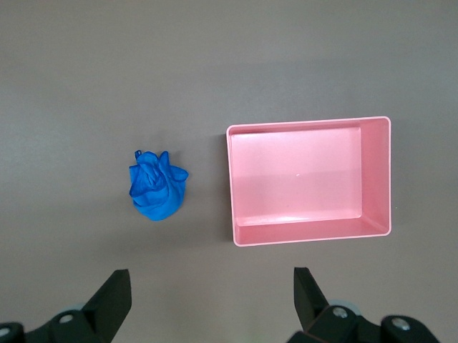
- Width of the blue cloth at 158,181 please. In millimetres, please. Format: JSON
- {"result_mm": 116}
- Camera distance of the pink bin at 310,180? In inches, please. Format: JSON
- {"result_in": 25.3}
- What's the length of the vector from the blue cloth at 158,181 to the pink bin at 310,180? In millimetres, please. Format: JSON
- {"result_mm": 345}
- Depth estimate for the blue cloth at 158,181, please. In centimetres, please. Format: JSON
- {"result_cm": 59.9}
